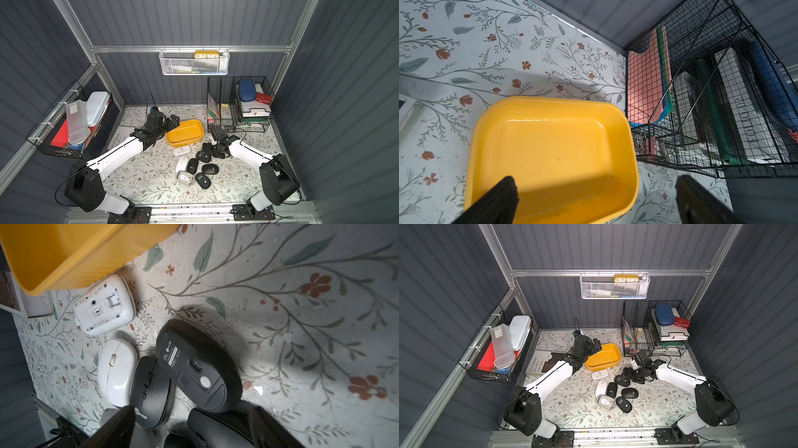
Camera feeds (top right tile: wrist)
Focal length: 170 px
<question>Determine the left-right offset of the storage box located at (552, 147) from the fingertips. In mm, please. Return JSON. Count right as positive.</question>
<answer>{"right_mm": -70}</answer>
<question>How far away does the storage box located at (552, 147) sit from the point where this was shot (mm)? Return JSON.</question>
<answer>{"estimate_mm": 281}</answer>
